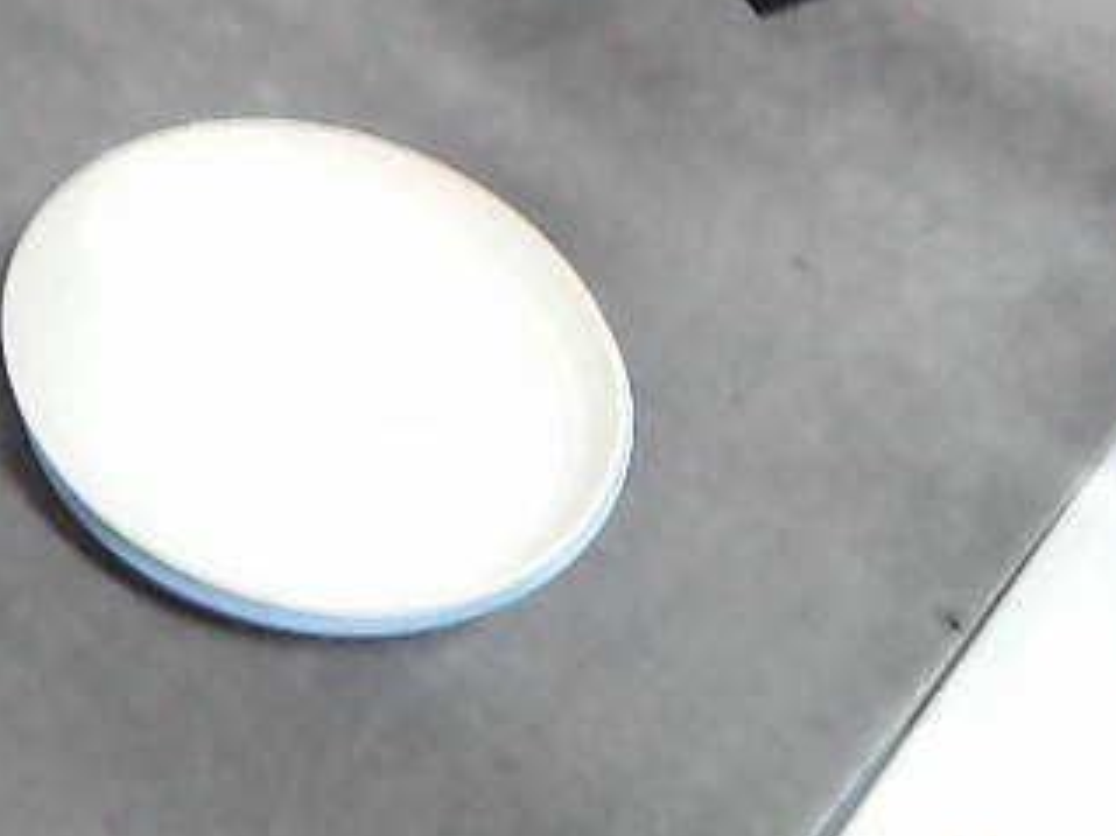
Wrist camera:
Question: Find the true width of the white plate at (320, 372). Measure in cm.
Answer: 20.2 centimetres

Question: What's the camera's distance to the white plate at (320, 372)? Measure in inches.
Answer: 20.8 inches

